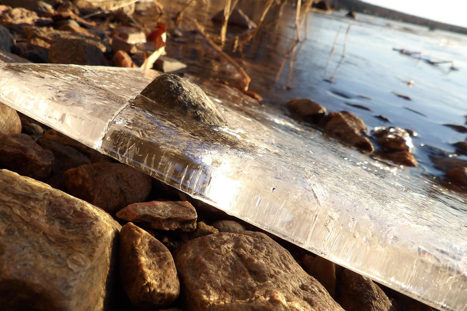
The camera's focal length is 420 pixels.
If I'm looking through this camera, how far away is the gray rock at (183, 99)? Report lengths in millimeters. 382
Any idea how far the point at (16, 241) is from the gray rock at (183, 99)? Report lengths in millimeters. 201
Give me the range from the camera to the point at (97, 232). Report lengths in millimeters. 242
